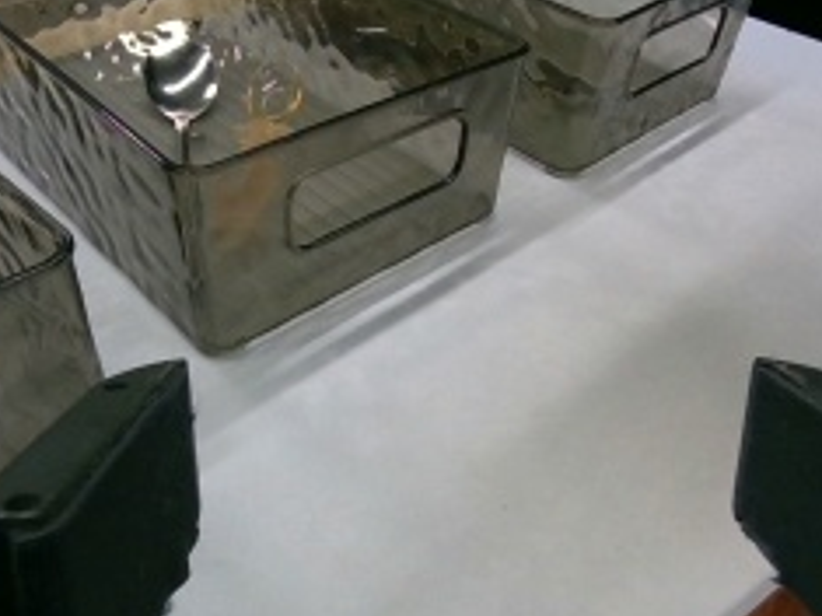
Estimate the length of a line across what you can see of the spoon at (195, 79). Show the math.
Physical span ~ 3.7 cm
Endpoints: (156, 102), (220, 66)
Span in pixels = sqrt((220 - 156)**2 + (102 - 66)**2) = 73 px
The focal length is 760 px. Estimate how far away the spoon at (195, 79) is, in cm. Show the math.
Depth = focal length * physical span / span in pixels = 760 * 3.7 / 73 = 38.5 cm
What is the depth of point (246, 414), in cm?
25.0
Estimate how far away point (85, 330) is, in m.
0.202
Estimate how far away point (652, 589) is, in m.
0.215
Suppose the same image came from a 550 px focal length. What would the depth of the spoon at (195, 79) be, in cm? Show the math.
Depth = focal length * physical span / span in pixels = 550 * 3.7 / 73 = 27.9 cm
